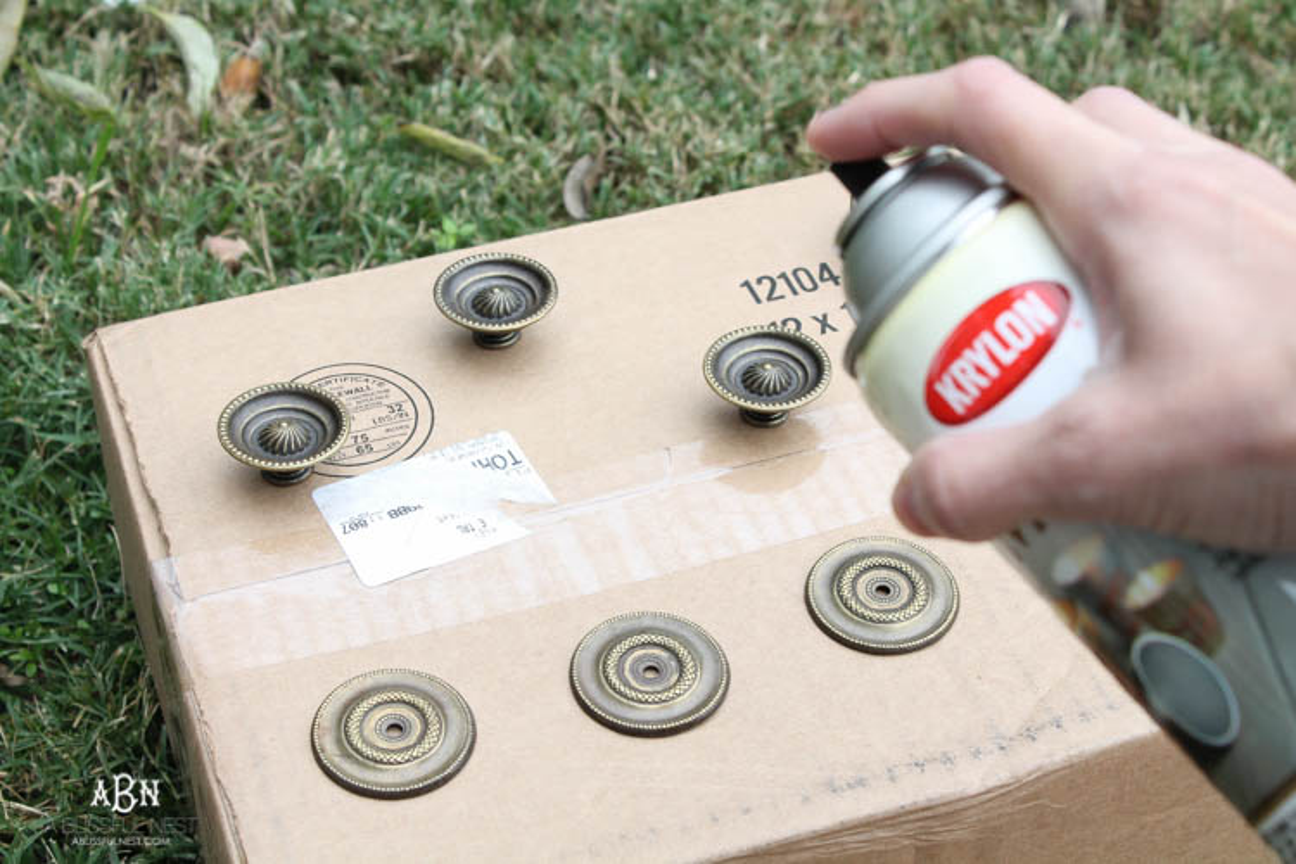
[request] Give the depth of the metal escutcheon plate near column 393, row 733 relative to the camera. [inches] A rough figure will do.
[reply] Roughly 30 inches.
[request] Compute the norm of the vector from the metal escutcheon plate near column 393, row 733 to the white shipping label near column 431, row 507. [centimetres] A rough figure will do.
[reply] Roughly 12 centimetres.
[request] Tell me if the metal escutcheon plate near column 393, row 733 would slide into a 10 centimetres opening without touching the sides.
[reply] Yes.
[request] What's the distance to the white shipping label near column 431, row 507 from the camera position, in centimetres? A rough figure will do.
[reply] 87 centimetres, roughly.
